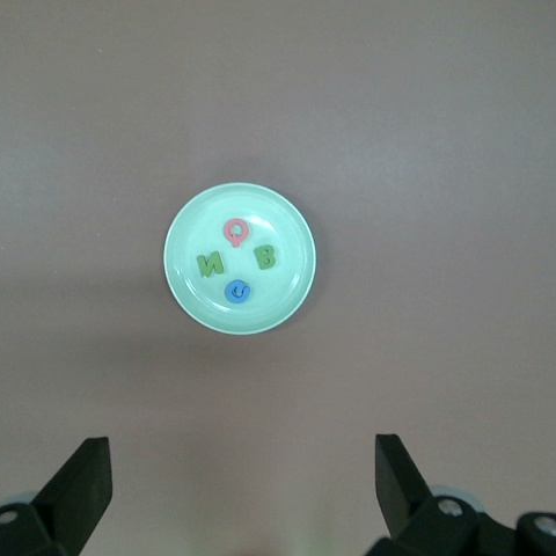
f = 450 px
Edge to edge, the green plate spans 7.8 inches.
